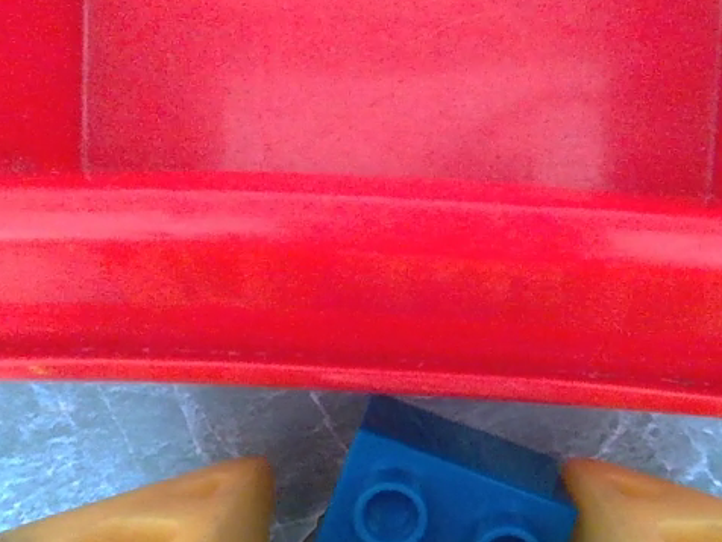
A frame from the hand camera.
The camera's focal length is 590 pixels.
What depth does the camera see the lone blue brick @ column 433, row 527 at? 7.8 centimeters
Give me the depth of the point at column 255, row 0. 9.3 centimeters
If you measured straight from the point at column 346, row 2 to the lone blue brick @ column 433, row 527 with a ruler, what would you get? 7.7 centimeters
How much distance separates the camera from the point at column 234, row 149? 9.6 centimeters
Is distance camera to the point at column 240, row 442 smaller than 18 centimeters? Yes
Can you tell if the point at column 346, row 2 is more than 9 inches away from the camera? No
